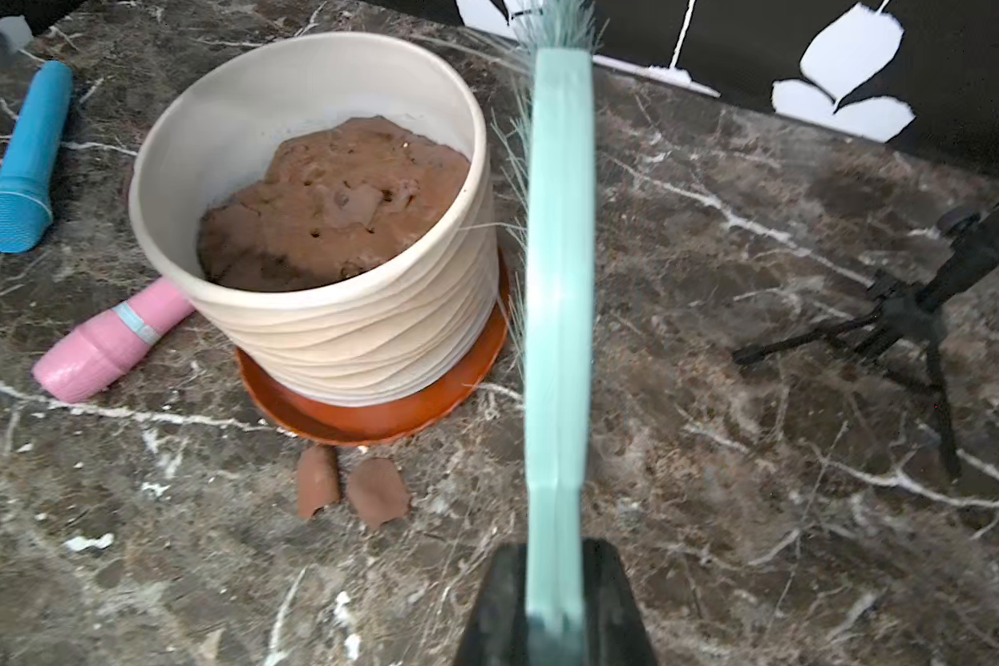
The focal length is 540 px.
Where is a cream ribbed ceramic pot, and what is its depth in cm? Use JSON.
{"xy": [359, 339], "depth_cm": 29.8}
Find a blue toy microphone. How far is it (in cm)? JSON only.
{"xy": [12, 209], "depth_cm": 45.9}
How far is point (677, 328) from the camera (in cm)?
44.8
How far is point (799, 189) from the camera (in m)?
0.528
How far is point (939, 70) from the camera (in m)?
0.516
